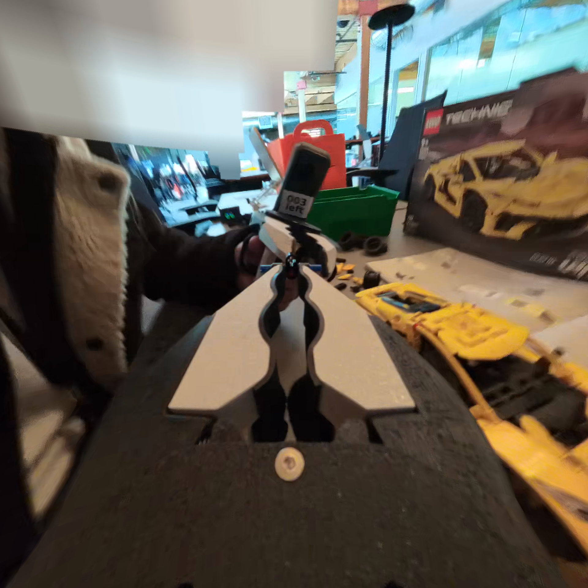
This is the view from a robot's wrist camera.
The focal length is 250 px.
I'm trying to figure out if pixel (384, 260) or pixel (88, 247) is closer to the camera. Which?
Pixel (88, 247) is closest.
Is it pixel (232, 303) or pixel (495, 324) that's closer to the camera?
Pixel (232, 303) is closer.
Estimate the camera's range to pixel (337, 149). Use m.
Somewhere near 1.061 m.
Camera distance of pixel (506, 430)? Use m.
The depth is 0.147 m.
How far off is pixel (498, 530) from whoever took this picture? Use m.
Roughly 0.044 m.
Measure pixel (232, 303) to pixel (337, 149), straight line. Use m.
I'd say 1.165 m.
